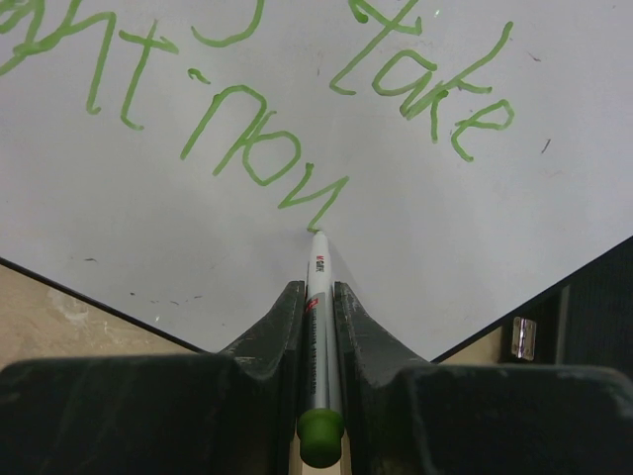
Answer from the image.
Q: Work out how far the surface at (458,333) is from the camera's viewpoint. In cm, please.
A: 24.3 cm.
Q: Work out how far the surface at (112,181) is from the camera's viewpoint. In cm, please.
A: 19.1 cm.
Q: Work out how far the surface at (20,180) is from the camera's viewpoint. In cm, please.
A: 19.3 cm.
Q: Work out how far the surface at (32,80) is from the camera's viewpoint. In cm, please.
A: 16.2 cm.
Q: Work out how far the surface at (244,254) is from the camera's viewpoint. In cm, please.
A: 21.5 cm.
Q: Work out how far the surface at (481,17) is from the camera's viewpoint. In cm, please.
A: 13.9 cm.
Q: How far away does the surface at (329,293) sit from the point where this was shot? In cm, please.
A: The camera is 13.1 cm from the surface at (329,293).
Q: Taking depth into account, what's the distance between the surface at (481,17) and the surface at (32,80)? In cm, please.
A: Straight line: 18.2 cm.
